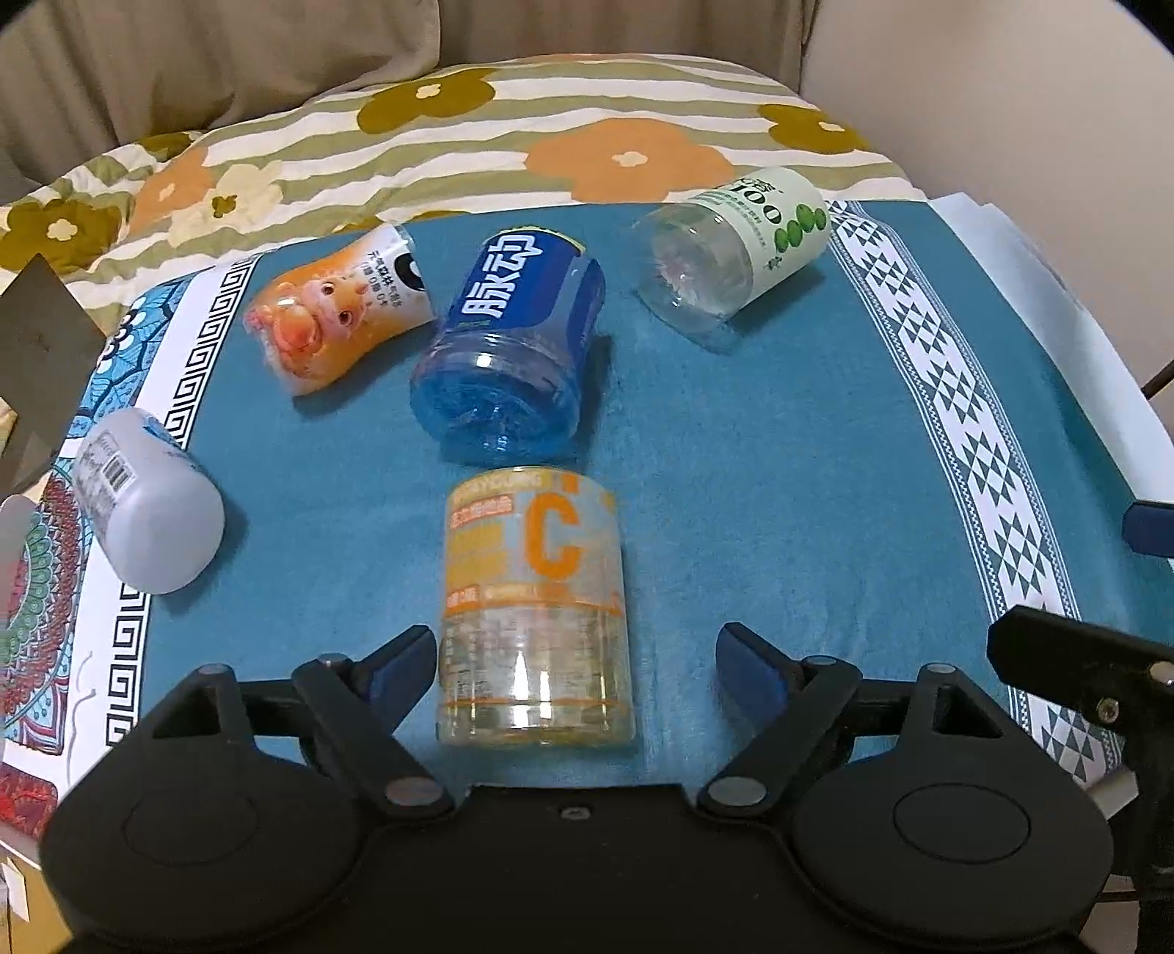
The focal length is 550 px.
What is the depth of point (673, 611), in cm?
20.1
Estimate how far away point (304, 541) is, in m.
0.215
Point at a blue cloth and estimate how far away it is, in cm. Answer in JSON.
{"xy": [734, 456], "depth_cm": 23.0}
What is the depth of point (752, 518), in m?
0.217
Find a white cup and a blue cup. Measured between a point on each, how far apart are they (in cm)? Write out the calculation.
White cup: at (151, 507), depth ≈ 16.6 cm
Blue cup: at (511, 346), depth ≈ 18.2 cm
Gap across the image ≈ 15.3 cm
Depth gap = 18.2 - 16.6 = 1.6 cm
Distance = √(gap across the image² + depth gap²) = √(15.3² + 1.6²) = 15.4 cm
